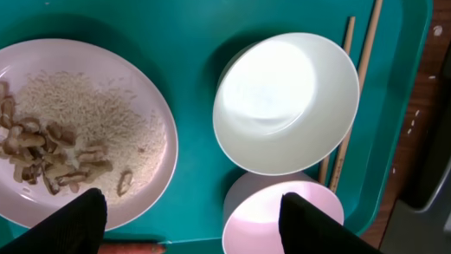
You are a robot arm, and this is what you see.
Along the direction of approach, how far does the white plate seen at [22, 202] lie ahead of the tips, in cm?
12.4 cm.
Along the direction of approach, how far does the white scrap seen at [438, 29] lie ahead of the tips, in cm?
19.7 cm.
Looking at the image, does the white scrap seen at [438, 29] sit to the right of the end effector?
Yes.
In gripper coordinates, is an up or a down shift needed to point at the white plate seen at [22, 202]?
Down.
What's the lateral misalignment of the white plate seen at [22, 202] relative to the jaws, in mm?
Left: 161 mm.
